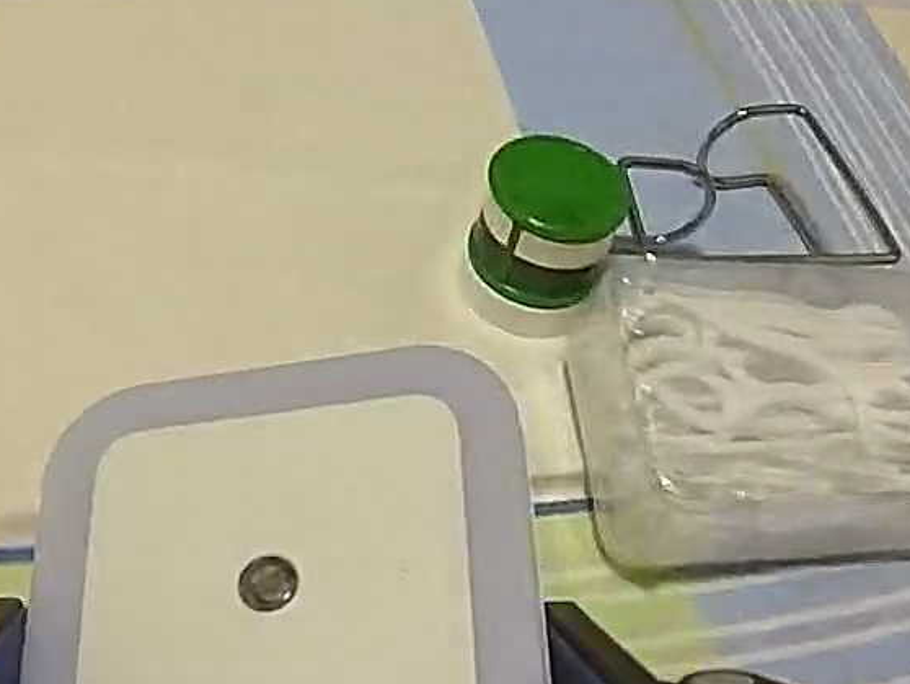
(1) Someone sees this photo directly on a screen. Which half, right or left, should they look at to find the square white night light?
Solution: left
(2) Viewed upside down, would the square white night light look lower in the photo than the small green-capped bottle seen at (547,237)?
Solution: no
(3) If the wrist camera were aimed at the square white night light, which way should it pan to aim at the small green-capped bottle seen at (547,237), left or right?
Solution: right
